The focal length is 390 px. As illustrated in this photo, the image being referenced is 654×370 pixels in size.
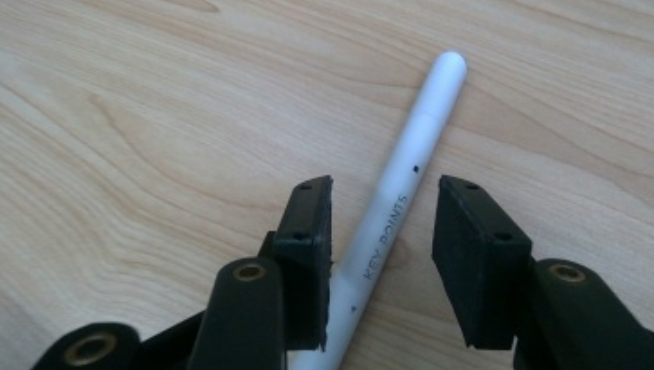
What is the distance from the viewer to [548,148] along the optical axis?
0.13m

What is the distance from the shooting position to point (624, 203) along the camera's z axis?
4.84 inches

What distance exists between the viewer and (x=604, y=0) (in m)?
0.15

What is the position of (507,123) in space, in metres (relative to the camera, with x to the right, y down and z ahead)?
(0.064, -0.022, 0.137)

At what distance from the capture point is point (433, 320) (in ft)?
0.39

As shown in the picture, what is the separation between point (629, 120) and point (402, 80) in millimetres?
81

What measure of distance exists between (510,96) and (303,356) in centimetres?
11.4

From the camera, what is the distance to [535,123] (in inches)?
5.35

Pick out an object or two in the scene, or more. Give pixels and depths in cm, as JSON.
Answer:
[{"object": "pen", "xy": [388, 230], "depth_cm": 12.0}]

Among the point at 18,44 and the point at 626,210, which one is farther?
the point at 18,44

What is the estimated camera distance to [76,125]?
159mm

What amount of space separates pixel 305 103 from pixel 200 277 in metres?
0.07

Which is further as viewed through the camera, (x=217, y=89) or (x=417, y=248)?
(x=217, y=89)

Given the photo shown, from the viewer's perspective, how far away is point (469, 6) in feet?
0.51

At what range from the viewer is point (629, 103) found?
0.440 ft

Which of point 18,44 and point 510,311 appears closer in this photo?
point 510,311

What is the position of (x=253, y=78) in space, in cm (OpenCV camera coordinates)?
(-2.9, -4.2, 15.6)

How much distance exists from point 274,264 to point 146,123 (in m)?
0.11
